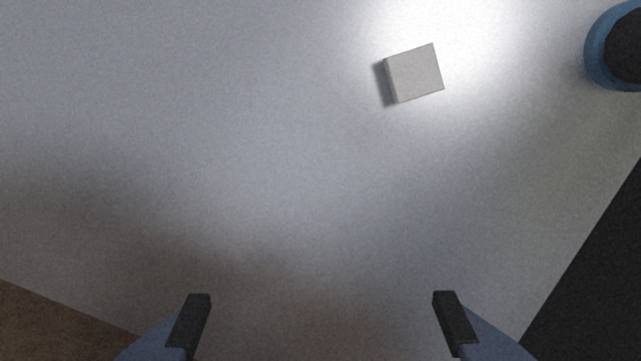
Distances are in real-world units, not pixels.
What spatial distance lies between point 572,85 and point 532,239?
6.90 inches

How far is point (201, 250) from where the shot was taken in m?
0.52

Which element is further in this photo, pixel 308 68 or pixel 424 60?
pixel 308 68

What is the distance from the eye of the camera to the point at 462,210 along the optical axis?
0.47 metres

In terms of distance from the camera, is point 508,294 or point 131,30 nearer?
point 131,30

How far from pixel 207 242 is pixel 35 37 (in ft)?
1.00

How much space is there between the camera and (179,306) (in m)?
0.54

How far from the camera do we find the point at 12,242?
0.54 meters

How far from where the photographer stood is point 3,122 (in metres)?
0.49

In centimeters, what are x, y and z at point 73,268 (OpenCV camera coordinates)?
(-32.5, 11.5, 53.8)

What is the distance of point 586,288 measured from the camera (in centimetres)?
77.5

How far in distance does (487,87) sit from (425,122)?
74 millimetres

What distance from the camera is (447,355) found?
0.53 meters

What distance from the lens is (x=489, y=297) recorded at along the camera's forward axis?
0.50m

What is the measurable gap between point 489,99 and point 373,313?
0.954ft

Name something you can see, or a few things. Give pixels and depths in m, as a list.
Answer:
- block [414,73]: 0.395 m

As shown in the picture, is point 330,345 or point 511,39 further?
point 330,345

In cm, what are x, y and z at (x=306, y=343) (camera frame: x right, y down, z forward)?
(-1.8, 21.4, 53.7)
